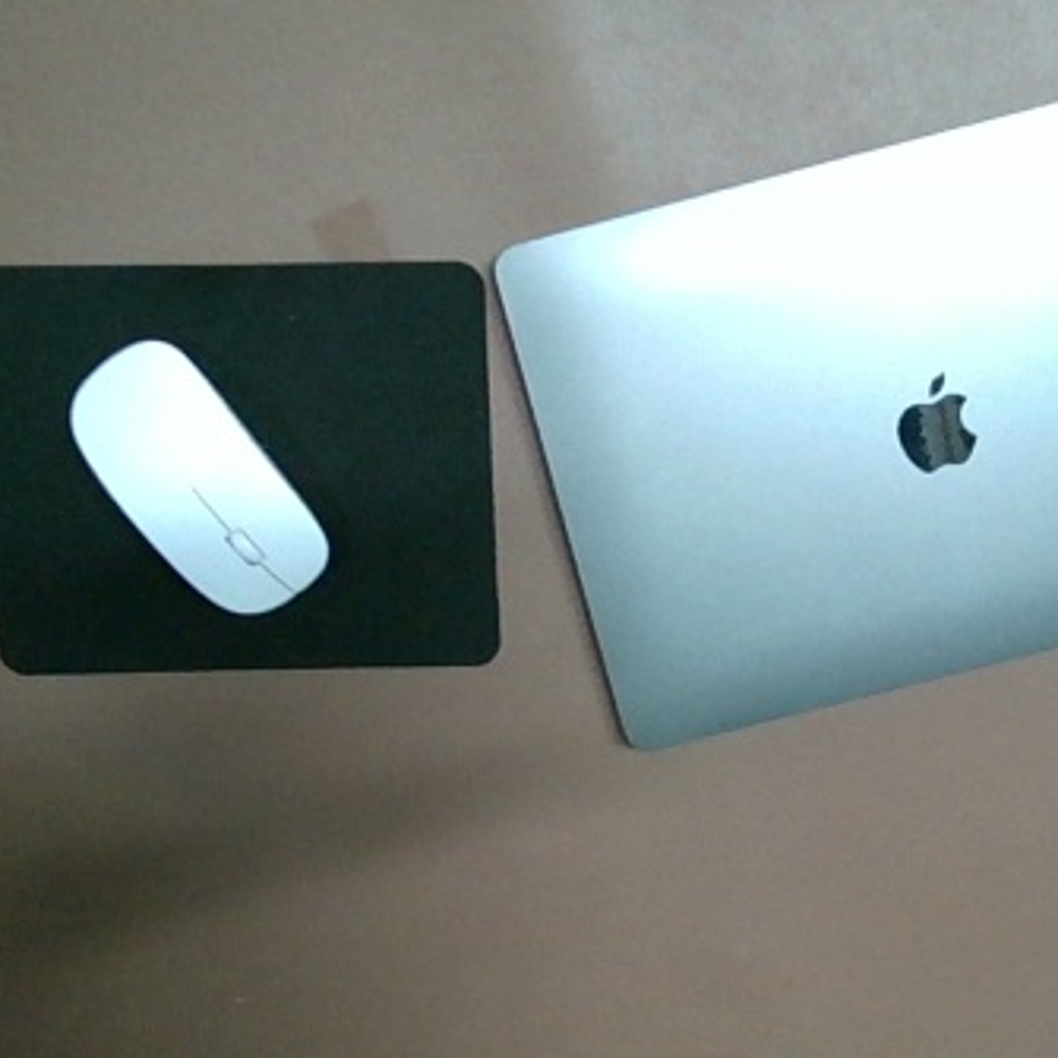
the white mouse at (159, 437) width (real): 57 mm
